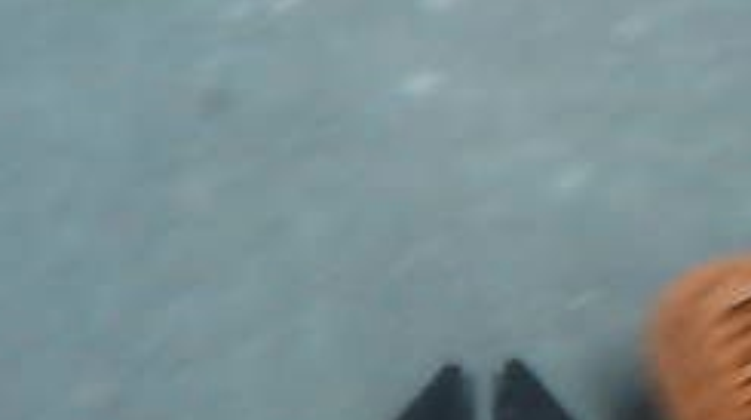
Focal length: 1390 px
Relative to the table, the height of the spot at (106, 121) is 0.0 centimetres.
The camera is 26.0 centimetres above the table.
